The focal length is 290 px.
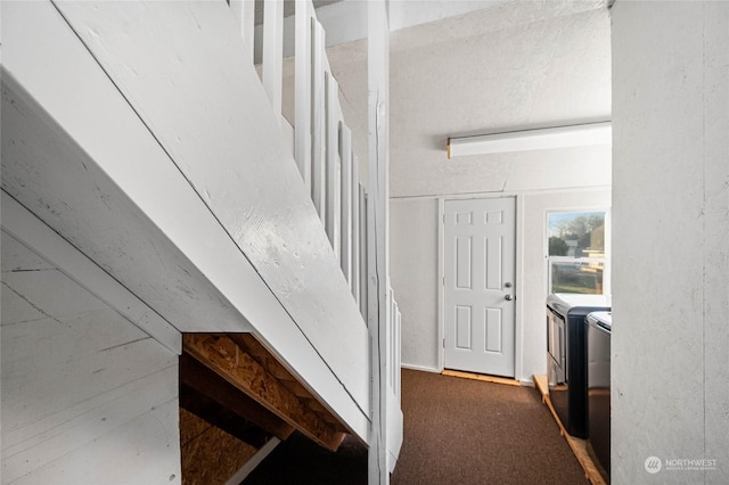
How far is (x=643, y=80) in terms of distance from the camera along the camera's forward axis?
0.90 m

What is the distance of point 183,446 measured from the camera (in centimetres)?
141

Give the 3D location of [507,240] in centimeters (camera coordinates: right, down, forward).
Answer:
(150, -2, 301)

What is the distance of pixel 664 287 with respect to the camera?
82 cm

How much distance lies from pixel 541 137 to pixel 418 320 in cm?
218

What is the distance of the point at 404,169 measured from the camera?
279 cm

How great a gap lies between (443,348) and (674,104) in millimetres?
2892

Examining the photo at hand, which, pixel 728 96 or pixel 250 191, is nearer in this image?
pixel 250 191

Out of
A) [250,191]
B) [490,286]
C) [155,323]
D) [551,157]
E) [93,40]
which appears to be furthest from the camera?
[490,286]

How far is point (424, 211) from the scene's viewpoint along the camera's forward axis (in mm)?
3275

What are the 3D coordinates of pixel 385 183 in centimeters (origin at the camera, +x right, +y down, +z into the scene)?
(8, -23, 115)

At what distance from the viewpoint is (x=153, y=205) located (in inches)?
14.4

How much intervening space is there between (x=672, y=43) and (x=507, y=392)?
279 cm

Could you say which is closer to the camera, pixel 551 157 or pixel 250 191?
pixel 250 191

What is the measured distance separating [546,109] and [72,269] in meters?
2.41

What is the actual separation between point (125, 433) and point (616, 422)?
1604mm

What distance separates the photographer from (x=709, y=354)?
2.22 feet

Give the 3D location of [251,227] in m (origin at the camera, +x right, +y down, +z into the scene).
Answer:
(-0.21, -0.03, 0.52)

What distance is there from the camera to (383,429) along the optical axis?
3.83ft

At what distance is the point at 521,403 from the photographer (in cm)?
249

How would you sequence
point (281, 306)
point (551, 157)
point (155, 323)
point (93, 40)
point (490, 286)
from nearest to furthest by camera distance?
1. point (93, 40)
2. point (281, 306)
3. point (155, 323)
4. point (551, 157)
5. point (490, 286)

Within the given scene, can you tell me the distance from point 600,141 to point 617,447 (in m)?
1.90

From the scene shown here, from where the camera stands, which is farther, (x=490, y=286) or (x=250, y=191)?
(x=490, y=286)
